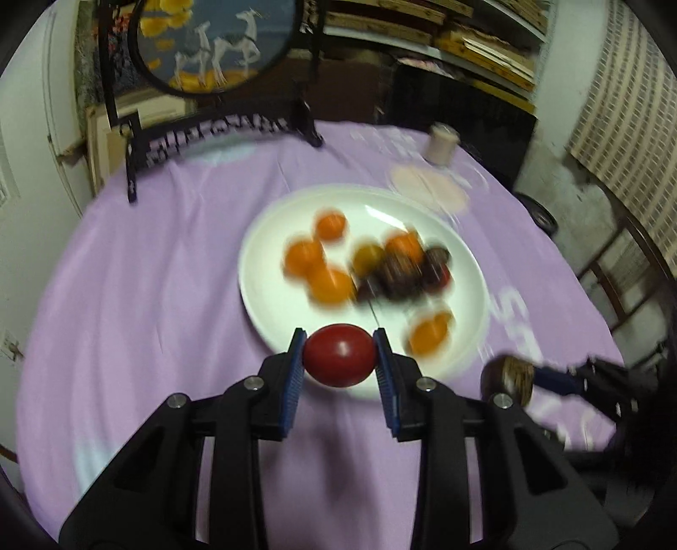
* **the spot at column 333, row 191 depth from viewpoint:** 32.1 cm.
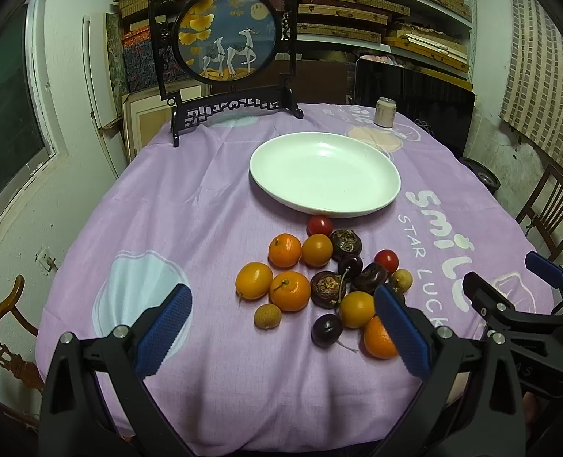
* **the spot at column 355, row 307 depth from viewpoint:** 19.2 cm.
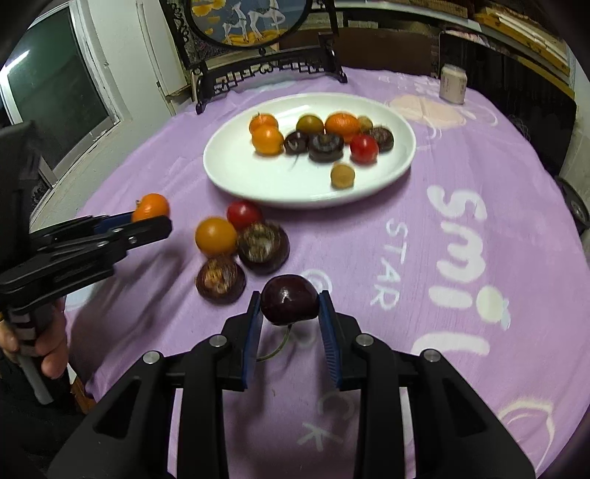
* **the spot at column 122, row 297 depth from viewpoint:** 18.3 cm.
